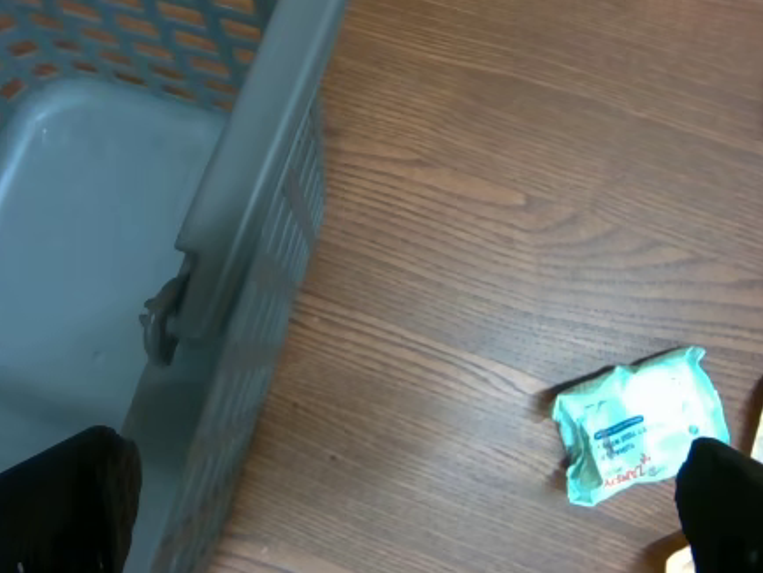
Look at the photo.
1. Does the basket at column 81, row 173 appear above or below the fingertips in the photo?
above
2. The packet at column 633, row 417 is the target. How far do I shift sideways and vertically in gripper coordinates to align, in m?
right 0.149 metres, down 0.179 metres
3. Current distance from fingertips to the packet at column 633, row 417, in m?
~0.316 metres
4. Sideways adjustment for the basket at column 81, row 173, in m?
left 0.224 metres
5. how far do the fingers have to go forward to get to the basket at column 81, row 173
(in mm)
~312 millimetres
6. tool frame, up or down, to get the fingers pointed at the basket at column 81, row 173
down
